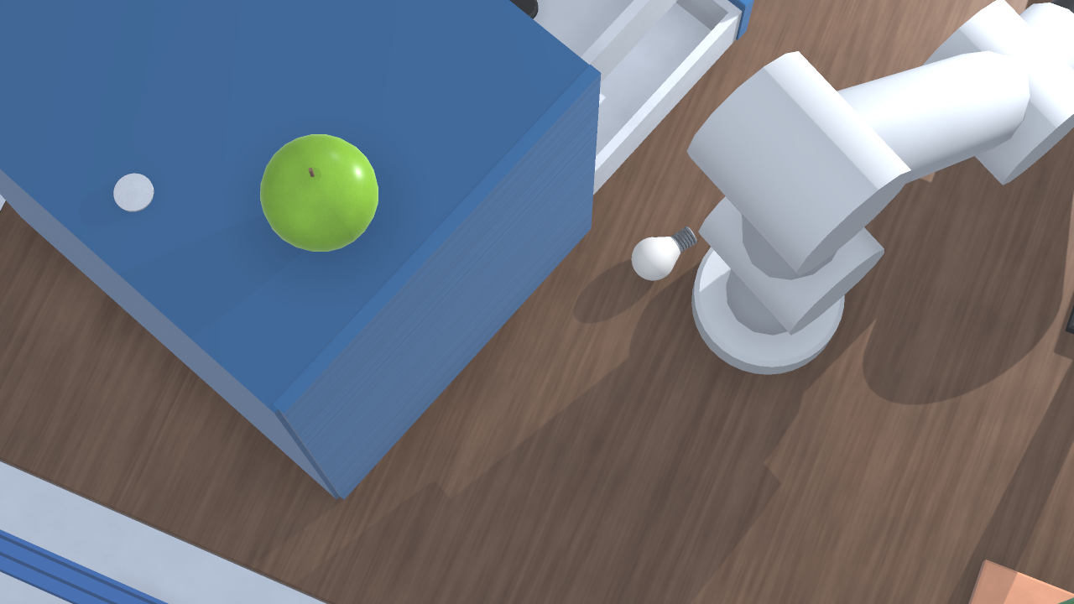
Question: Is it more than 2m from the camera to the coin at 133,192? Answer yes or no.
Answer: No.

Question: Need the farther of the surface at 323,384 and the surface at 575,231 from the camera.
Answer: The surface at 575,231.

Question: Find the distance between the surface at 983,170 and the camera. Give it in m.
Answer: 1.52m.

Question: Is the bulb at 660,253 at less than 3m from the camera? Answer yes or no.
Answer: Yes.

